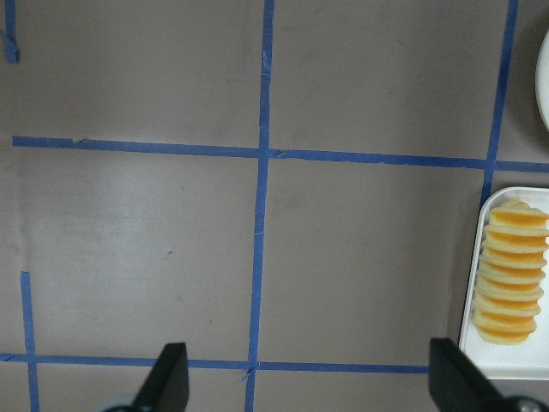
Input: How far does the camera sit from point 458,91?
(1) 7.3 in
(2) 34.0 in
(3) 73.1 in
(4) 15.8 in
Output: 4
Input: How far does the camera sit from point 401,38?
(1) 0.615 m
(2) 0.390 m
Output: 2
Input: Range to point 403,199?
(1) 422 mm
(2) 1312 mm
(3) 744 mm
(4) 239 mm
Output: 1
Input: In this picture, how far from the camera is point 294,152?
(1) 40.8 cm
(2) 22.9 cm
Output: 1
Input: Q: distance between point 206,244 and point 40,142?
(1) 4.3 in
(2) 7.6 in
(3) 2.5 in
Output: 2
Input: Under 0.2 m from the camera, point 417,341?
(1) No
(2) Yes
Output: 1
